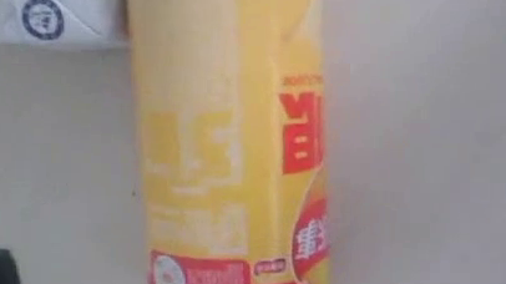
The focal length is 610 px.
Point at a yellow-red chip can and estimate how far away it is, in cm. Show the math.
Pixel: (234, 153)
Edge pixels: (141, 148), (325, 141)
Apparent size = sqrt((325 - 141)^2 + (148 - 141)^2) = 184 px
Real size ≈ 6.0 cm
Depth = focal length * real size / apparent size = 610 * 6.0 / 184 = 19.9 cm
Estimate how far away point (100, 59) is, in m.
0.256
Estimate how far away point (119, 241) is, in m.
0.264
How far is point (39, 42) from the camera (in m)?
0.209
